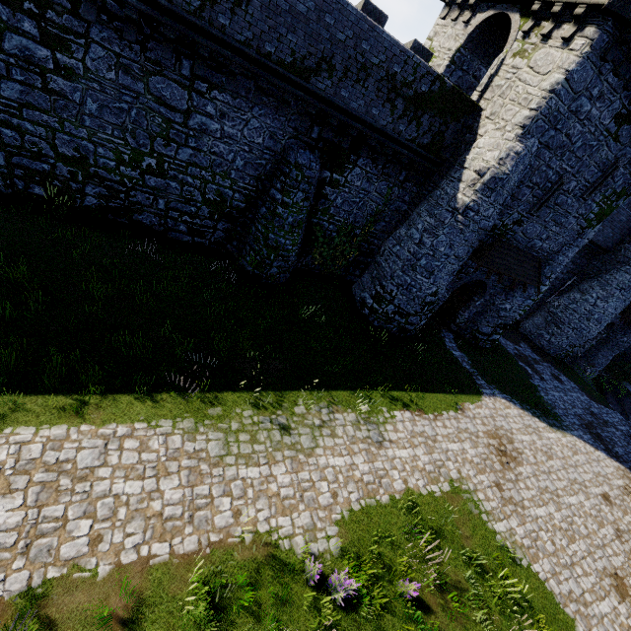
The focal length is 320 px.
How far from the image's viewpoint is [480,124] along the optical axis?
538 inches

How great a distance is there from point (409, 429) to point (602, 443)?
1556 cm

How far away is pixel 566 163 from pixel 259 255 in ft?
46.1

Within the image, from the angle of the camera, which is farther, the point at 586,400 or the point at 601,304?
the point at 601,304

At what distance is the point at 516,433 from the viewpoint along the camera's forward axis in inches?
598

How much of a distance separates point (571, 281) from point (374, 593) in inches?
1111

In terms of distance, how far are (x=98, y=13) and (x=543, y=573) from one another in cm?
2168

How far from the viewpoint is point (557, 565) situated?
10.6 meters

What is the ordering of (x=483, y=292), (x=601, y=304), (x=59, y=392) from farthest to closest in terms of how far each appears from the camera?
(x=601, y=304) > (x=483, y=292) > (x=59, y=392)

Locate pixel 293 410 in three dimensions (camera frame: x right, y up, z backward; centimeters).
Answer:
(-73, -312, -1034)

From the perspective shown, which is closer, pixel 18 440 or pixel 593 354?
pixel 18 440

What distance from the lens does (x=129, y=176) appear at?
1220 centimetres

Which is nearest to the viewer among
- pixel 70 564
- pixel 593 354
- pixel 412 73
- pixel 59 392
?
pixel 70 564

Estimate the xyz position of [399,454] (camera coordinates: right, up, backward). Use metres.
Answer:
(2.94, -4.83, -11.01)

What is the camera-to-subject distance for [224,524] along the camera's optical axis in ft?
23.6

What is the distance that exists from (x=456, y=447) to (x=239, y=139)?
48.7ft

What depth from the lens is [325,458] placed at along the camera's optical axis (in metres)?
9.58

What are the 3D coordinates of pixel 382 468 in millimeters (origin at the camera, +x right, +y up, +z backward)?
(2156, -4966, -10219)

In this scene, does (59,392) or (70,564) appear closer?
(70,564)

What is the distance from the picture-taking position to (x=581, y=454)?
16578mm

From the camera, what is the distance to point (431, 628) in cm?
751

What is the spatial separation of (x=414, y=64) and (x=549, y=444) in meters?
18.3

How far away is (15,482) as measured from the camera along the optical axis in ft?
20.2
